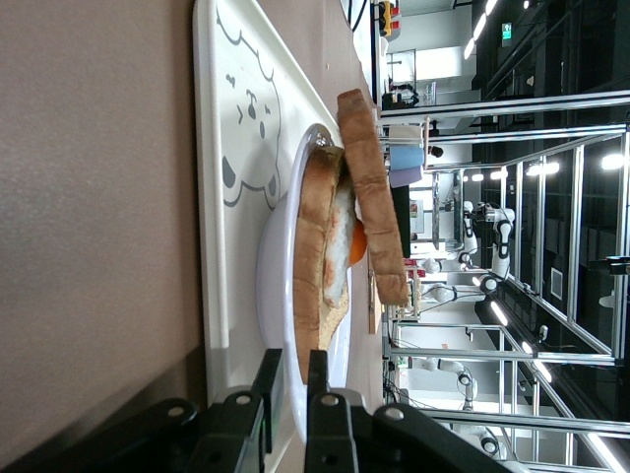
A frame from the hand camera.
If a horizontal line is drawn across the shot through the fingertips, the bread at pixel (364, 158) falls above it.
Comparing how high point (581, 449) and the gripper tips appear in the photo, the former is lower.
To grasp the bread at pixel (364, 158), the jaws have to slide right.
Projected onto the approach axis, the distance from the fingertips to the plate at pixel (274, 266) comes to 60 mm.
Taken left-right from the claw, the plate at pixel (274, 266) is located 15 mm to the left.
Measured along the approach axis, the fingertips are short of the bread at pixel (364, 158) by 46 mm.
